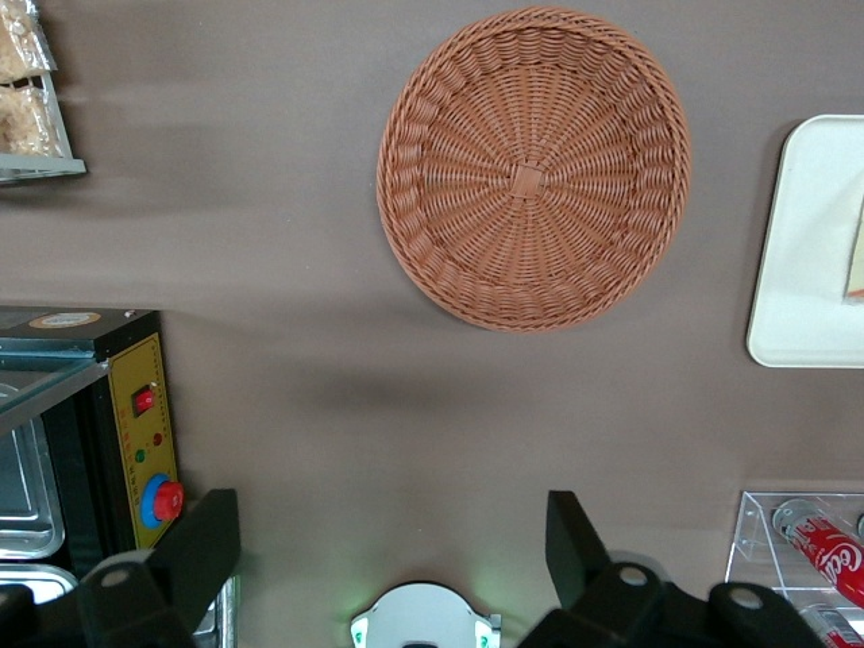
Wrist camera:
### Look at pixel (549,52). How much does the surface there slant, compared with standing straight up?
30°

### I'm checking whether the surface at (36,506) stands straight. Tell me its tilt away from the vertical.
80°

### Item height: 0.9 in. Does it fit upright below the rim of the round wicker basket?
yes

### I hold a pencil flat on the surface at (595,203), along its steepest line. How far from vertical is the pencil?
88°

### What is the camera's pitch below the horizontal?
74°

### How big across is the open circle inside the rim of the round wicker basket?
10.9 in

